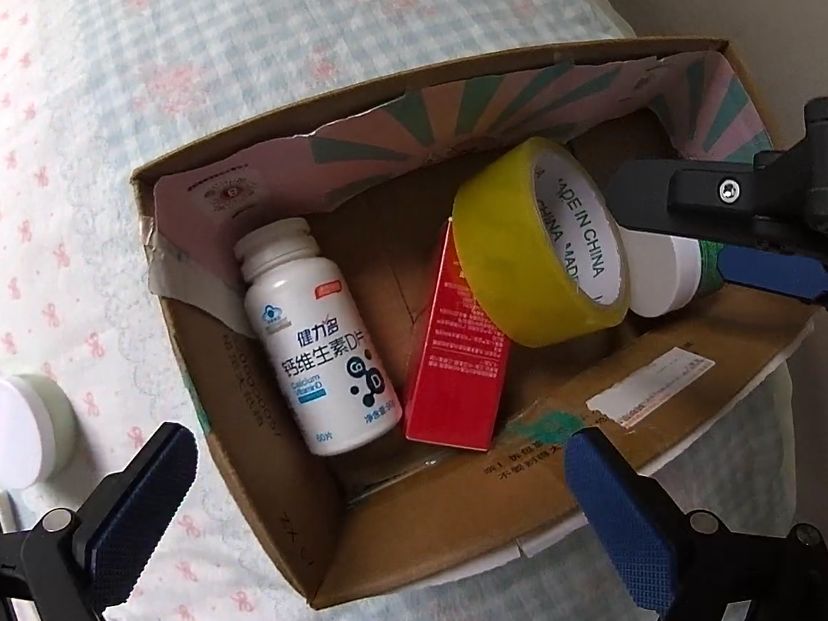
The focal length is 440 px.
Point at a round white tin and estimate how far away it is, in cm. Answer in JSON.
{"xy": [17, 431], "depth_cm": 17.8}
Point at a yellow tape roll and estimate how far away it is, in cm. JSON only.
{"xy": [518, 254], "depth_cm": 17.0}
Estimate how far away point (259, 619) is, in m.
0.22
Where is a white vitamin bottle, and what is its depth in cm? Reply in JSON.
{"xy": [312, 339], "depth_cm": 18.3}
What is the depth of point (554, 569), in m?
0.23
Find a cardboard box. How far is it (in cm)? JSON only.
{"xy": [454, 509], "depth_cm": 16.6}
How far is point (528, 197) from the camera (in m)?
0.17
